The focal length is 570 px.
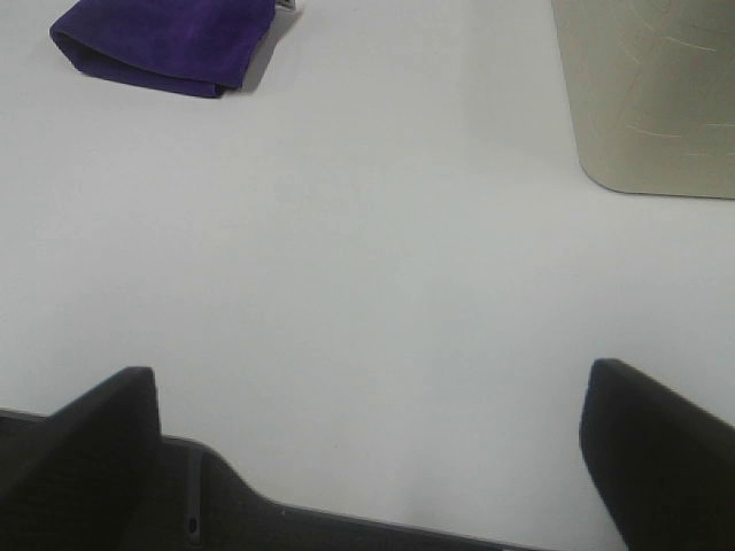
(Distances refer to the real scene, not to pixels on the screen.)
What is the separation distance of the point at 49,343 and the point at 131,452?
0.32 metres

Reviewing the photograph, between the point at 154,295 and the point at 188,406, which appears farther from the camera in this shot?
the point at 154,295

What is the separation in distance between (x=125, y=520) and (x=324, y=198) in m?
0.35

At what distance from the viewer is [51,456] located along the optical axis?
83 mm

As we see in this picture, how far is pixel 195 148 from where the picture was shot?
0.47 metres

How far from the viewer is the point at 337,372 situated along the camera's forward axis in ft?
1.20

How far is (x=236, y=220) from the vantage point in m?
0.43

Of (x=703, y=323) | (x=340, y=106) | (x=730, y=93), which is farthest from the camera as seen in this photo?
(x=340, y=106)

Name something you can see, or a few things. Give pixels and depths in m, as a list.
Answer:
- towel (165,41): 0.506 m

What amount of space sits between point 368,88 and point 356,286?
0.20 meters

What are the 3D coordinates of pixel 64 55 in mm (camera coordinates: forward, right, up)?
(534, -279, 184)

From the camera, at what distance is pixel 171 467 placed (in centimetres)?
33.7

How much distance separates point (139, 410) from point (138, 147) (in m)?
0.41

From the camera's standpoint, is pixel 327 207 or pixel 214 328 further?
pixel 327 207

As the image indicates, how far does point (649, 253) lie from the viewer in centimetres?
41.5

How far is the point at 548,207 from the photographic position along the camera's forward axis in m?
0.44

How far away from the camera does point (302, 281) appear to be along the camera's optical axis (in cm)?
40.2

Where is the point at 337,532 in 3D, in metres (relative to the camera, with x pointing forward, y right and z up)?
(0.318, -0.017, -0.152)
